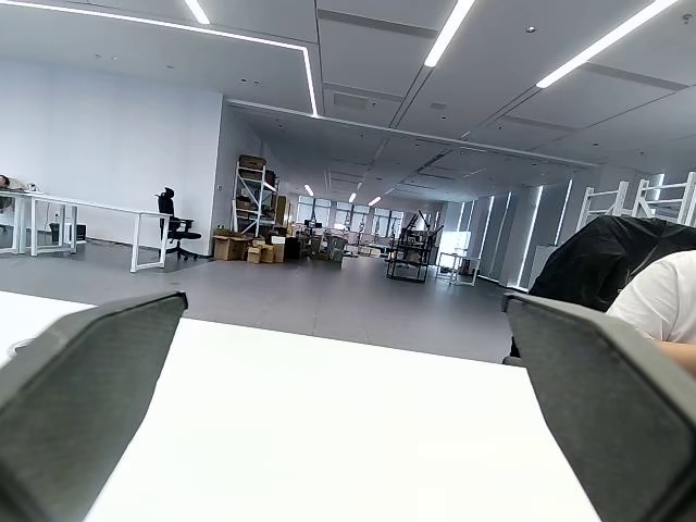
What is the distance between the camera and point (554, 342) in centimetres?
7.3

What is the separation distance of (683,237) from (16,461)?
143.9 cm

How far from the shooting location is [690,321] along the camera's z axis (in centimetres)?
66.4

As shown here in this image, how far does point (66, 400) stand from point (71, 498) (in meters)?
0.02

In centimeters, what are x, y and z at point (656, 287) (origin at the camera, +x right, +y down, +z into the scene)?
(67.2, 1.7, 71.3)

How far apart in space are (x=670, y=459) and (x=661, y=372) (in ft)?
0.04

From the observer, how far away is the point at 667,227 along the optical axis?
40.86 inches

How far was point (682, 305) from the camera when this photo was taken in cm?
67.5

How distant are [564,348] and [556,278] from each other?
1279 mm

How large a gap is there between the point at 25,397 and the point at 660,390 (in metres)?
0.10

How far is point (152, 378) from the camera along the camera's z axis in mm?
85

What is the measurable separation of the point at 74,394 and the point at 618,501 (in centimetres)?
9.7

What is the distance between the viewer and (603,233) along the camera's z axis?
3.613 ft

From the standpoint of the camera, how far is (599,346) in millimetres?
60

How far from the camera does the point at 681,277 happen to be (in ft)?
2.26

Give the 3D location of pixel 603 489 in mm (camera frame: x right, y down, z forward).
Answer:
(47, 39, 60)

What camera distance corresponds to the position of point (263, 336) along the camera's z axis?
1.398ft

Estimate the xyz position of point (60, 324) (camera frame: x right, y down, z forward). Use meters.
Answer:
(-0.054, 0.009, 0.062)
